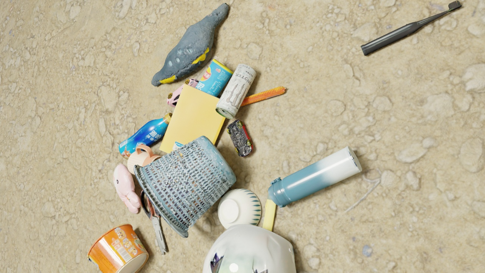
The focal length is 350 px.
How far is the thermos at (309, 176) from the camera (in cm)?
80.9
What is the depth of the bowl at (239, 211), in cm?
89.4
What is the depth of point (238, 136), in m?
0.93
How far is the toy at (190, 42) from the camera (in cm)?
107.3
